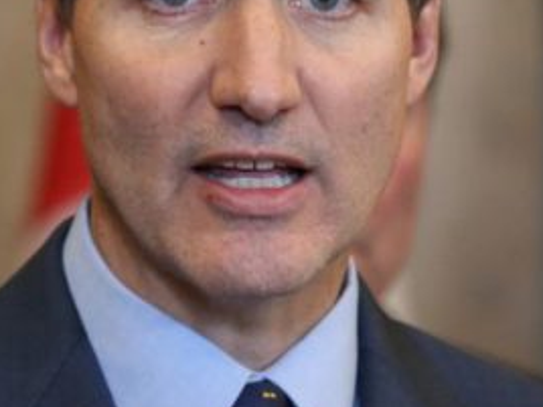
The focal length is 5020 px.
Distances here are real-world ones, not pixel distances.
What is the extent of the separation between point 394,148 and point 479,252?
4.06 metres

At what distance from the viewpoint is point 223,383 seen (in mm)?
3995

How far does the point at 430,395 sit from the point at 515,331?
3.93m

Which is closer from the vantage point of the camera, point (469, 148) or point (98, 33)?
point (98, 33)

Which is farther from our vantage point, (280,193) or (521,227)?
(521,227)

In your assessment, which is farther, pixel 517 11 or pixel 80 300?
pixel 517 11

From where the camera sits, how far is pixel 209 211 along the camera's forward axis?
3.89m

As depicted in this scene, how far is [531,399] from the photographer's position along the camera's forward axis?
4.42 meters

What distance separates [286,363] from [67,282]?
0.24m

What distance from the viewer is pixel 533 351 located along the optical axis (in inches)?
328

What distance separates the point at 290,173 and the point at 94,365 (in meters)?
0.26

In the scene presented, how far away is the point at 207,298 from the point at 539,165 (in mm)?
4198

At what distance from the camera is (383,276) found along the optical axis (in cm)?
652

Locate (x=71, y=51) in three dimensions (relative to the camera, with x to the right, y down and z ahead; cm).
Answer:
(-17, -13, 419)

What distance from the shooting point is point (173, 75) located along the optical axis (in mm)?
3883

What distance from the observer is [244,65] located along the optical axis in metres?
3.81

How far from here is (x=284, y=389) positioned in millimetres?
4046

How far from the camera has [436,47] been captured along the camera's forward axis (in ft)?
14.7

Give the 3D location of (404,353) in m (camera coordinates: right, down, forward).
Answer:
(0.12, 0.13, 4.39)

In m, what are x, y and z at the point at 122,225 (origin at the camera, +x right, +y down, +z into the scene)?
(-0.12, 0.02, 4.07)

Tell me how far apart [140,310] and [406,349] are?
1.40 feet
